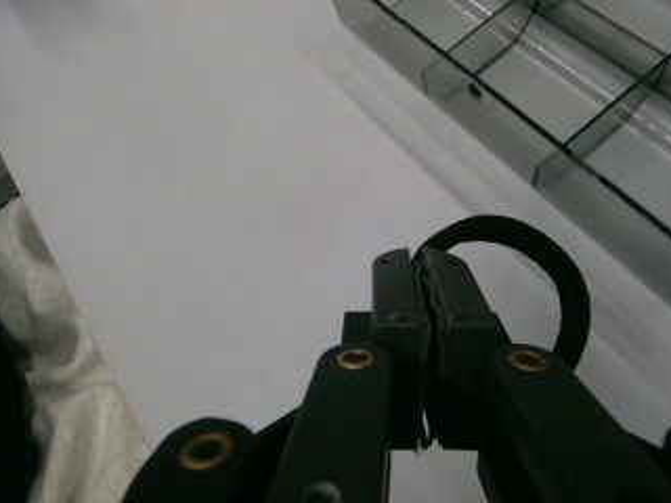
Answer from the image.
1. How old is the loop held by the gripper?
Cannot be determined from the photo.
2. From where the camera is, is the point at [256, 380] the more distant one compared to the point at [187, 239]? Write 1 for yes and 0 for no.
0
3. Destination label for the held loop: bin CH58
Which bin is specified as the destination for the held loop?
Bin CH58
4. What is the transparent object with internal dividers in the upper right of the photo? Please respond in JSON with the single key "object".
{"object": "clear compartment tray"}
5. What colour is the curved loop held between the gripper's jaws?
The loop is black.
